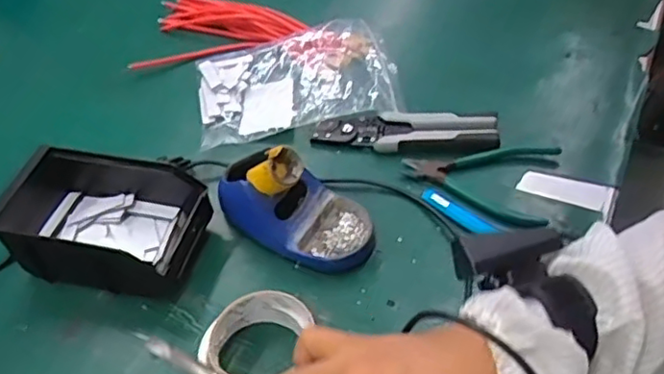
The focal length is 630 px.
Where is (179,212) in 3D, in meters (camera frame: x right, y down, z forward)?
(-0.145, 0.025, 0.600)

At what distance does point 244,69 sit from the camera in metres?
0.74

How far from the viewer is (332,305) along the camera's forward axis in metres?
0.54

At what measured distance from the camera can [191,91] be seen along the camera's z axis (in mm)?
732

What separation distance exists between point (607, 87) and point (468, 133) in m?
0.18

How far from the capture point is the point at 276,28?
78.5 centimetres

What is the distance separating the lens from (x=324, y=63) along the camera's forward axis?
28.62 inches

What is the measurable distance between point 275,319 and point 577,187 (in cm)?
31.7

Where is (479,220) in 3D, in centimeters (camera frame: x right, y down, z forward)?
(13.6, 3.1, 58.3)

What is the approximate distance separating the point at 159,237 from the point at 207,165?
0.10 m

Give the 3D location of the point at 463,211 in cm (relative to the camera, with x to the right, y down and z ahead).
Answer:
(12.4, 2.3, 59.3)

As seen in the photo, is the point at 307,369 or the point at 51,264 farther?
the point at 51,264

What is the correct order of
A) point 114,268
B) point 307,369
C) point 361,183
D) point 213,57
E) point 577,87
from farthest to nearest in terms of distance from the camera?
point 213,57 → point 577,87 → point 361,183 → point 114,268 → point 307,369

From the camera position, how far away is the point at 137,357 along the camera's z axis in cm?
52.3

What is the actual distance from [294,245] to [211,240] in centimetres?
10.0

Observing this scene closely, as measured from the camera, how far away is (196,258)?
602 mm

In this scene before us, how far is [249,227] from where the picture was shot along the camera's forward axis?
1.903ft

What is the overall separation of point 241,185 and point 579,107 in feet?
1.26

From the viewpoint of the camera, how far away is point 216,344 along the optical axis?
49.7 centimetres

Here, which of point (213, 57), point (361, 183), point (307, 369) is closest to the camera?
point (307, 369)

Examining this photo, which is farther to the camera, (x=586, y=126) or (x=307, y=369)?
(x=586, y=126)

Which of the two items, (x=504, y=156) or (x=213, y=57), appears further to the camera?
(x=213, y=57)

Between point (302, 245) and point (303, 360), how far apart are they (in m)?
0.19
